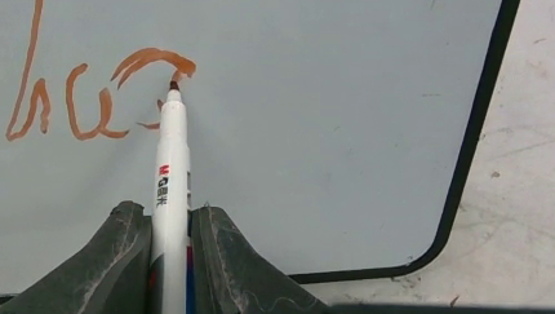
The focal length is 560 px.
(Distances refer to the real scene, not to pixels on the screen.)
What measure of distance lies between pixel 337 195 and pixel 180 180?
0.098m

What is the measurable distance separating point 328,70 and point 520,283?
161mm

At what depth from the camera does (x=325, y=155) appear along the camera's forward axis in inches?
8.48

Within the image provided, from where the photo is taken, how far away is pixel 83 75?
0.176 m

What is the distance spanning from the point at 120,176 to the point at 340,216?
9.0 cm

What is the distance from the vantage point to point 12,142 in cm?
18.4

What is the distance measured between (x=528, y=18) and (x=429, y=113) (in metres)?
0.220

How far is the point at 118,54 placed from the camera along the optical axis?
17.5cm

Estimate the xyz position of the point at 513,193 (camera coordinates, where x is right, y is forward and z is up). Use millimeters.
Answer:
(120, 316, -19)

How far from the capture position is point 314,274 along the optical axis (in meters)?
0.253

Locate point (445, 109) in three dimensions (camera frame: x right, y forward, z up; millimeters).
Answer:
(59, 215, 17)

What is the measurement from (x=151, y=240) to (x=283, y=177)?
9.8cm

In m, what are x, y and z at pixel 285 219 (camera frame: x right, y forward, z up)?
(0.002, 0.230, -0.025)

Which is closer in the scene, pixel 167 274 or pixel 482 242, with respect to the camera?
pixel 167 274

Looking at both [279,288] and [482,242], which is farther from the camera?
[482,242]

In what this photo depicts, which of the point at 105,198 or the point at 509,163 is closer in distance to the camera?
the point at 105,198

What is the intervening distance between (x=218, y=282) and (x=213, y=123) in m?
0.114

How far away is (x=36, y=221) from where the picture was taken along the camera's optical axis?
20.4cm

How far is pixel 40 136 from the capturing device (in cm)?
18.5

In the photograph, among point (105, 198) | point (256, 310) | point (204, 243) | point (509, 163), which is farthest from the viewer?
point (509, 163)

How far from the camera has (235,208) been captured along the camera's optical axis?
221 mm

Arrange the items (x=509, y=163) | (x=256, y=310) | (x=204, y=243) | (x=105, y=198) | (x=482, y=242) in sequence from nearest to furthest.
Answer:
(x=256, y=310), (x=204, y=243), (x=105, y=198), (x=482, y=242), (x=509, y=163)

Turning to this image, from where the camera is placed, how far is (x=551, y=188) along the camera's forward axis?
32.1 centimetres
